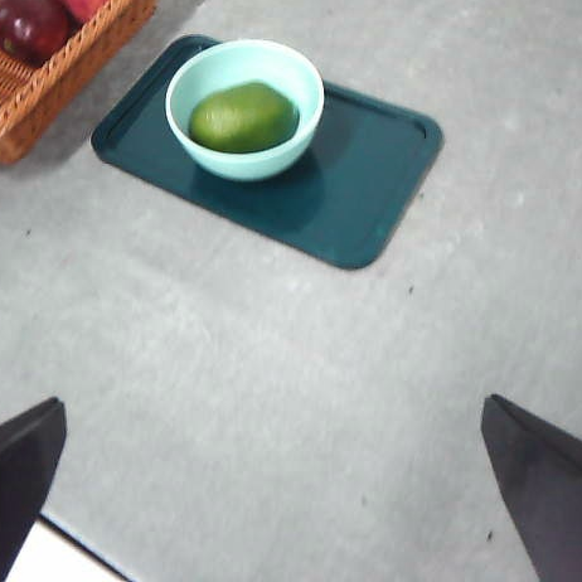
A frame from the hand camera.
If I'm looking through this camera, how far away is the tray? (Unit: centimeters) Leave out the unit. 45.9
How much is the width of the teal bowl? (Unit: centimeters) Leave out the unit. 11.7
The avocado — depth? (Unit: centimeters) Leave out the unit. 42.6
Tell me: the grey table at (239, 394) or the teal bowl, which is nearer the camera? grey table
What is the distance between the camera and the dark purple fruit? (Unit: centimeters) Leave out the unit. 47.8
